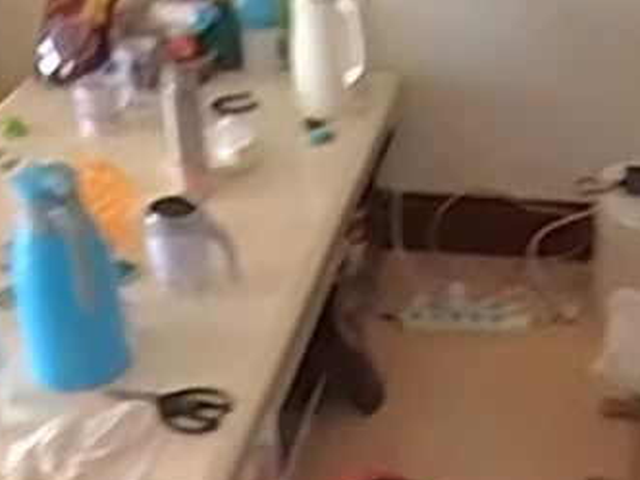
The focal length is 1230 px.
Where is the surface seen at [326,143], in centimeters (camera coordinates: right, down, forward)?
(1.4, -18.1, 235.0)

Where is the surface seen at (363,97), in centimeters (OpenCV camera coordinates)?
(8.4, -27.2, 238.7)

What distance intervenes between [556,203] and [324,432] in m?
0.815

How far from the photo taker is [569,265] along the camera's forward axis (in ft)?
8.565

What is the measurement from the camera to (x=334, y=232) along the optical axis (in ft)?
7.363

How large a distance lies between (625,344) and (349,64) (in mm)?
739

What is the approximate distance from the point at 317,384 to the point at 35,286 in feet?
2.580

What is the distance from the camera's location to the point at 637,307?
6.550 ft

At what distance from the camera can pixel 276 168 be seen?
91.75 inches

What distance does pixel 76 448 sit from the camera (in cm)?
152.6

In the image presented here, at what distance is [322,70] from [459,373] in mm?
620

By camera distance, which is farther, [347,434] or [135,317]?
[347,434]

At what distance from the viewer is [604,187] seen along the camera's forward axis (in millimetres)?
2456

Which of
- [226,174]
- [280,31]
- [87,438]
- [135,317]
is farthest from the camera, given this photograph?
[280,31]

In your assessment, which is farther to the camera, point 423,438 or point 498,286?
point 498,286

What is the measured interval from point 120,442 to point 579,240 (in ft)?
4.415

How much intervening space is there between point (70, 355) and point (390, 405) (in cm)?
78.1

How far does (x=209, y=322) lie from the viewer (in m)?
1.804

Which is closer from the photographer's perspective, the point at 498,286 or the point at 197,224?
the point at 197,224

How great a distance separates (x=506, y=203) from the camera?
2.726 m

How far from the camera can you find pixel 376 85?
243.1 cm

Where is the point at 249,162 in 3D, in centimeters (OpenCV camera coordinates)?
(-12.3, -13.4, 219.7)

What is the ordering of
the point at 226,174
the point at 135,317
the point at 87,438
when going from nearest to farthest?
the point at 87,438, the point at 135,317, the point at 226,174
